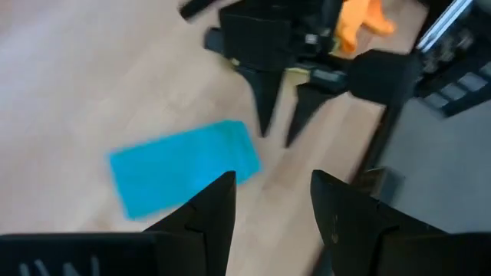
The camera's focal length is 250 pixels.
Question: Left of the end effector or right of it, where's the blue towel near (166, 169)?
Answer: left

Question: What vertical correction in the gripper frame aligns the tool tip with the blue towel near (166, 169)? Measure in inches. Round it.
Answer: down: 3 in

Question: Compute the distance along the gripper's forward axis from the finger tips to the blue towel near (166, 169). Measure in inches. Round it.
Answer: 7 in

